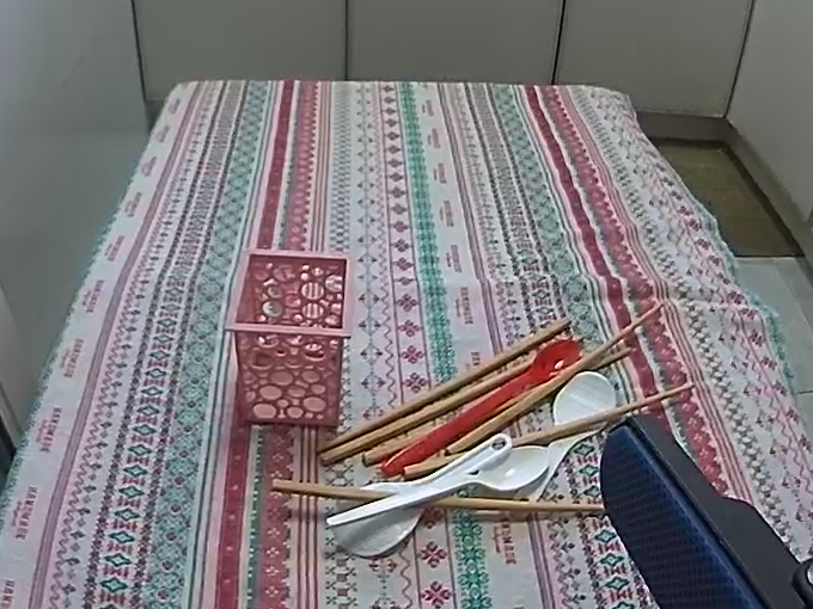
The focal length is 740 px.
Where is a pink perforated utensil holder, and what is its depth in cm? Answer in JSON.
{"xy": [271, 379], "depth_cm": 47.9}
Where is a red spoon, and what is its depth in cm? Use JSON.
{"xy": [557, 352], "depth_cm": 54.7}
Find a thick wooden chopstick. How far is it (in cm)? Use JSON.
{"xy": [464, 379], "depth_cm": 53.5}
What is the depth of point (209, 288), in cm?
62.4
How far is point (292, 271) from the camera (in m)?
0.51
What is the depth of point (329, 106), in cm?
89.9
